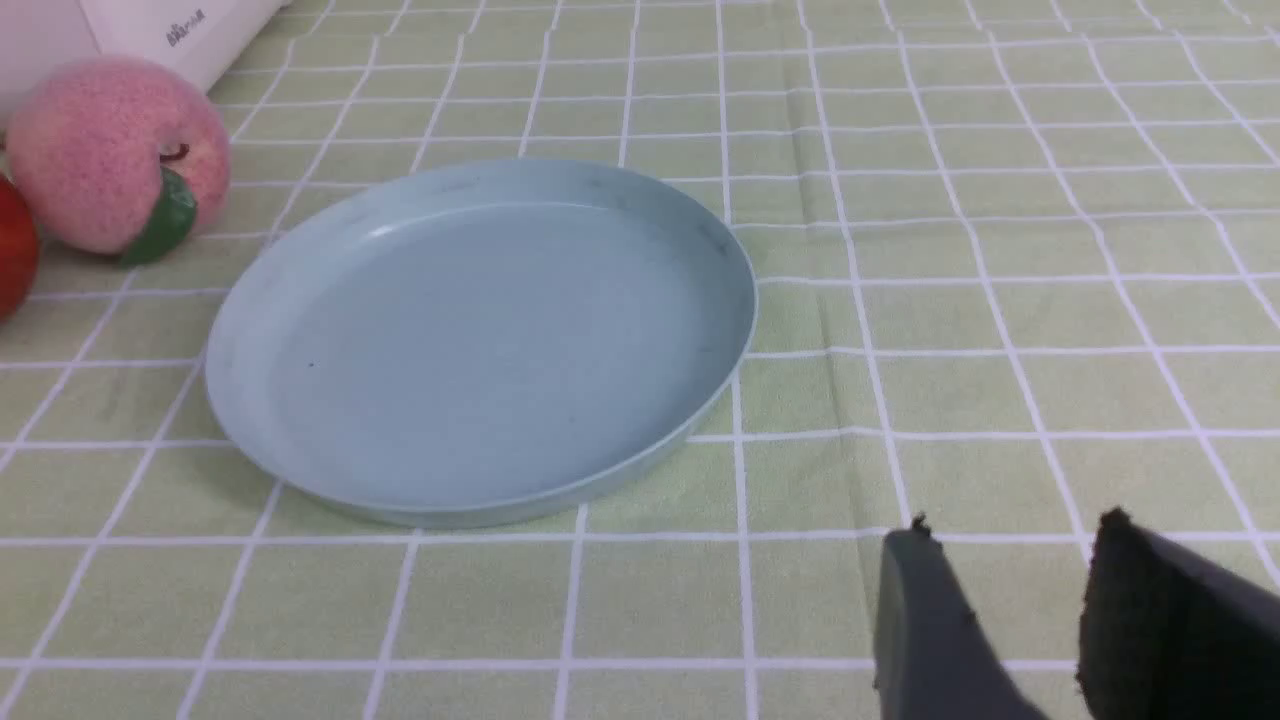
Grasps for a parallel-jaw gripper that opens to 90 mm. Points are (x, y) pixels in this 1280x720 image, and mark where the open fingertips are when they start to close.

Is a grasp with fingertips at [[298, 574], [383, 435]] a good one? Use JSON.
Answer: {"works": true}

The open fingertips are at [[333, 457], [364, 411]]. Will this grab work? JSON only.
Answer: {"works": false, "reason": "misses"}

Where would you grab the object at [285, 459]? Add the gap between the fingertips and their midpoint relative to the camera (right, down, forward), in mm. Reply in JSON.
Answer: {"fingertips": [[631, 390], [727, 445]], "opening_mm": 40, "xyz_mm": [6, 13, 294]}

